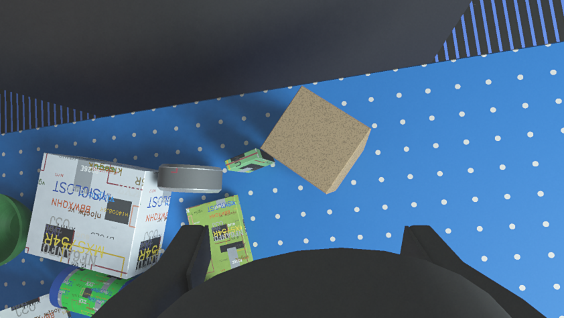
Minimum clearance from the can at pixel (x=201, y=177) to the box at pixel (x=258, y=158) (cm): 2.4 cm
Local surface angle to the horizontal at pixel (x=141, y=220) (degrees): 90 degrees
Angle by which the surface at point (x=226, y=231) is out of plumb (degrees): 90 degrees
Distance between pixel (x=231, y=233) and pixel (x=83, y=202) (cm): 20.6 cm
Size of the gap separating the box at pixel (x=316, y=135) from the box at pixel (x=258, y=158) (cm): 2.6 cm
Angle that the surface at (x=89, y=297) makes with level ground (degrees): 12 degrees
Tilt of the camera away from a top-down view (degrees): 13 degrees
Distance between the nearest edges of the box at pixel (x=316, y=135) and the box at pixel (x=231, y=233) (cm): 9.6 cm
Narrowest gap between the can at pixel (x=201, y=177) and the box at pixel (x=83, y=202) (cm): 0.7 cm
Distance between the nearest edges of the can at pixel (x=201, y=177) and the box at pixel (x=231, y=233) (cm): 1.1 cm
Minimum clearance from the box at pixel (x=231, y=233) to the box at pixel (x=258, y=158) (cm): 3.6 cm
